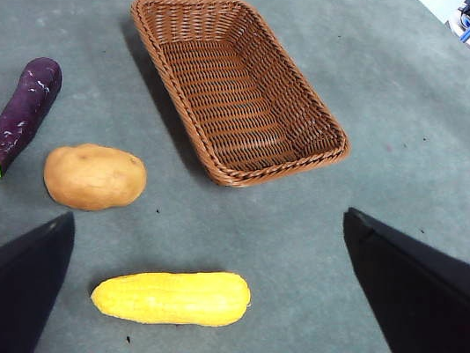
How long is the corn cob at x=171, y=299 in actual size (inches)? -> Around 5.3 inches
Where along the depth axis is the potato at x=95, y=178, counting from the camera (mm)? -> Around 354 millimeters
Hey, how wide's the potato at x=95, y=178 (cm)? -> Around 6.1 centimeters
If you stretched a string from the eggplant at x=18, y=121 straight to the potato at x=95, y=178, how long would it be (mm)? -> Around 101 millimeters
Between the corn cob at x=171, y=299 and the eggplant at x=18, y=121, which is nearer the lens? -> The corn cob
